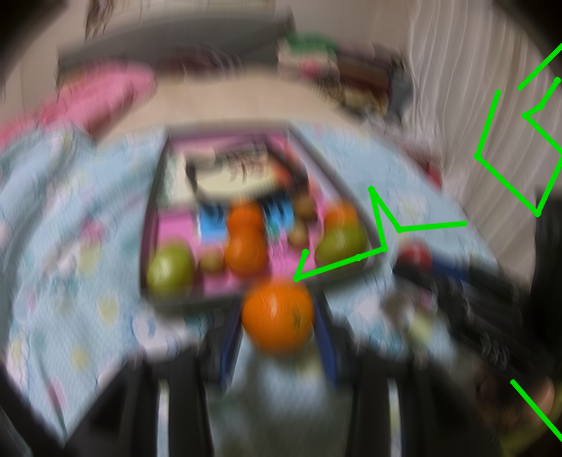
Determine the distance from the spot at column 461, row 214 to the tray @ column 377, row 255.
approx. 364mm

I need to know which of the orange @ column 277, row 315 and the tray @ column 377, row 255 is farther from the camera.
the tray

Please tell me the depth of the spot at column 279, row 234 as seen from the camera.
approx. 229mm

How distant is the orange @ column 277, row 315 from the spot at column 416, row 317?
approx. 175mm

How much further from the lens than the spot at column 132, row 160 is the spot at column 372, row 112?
approx. 1066mm

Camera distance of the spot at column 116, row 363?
approx. 114mm

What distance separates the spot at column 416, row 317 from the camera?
approx. 185mm

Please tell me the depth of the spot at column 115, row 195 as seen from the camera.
approx. 209mm

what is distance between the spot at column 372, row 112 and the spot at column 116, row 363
approx. 1896mm

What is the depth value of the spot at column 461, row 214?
approx. 354mm

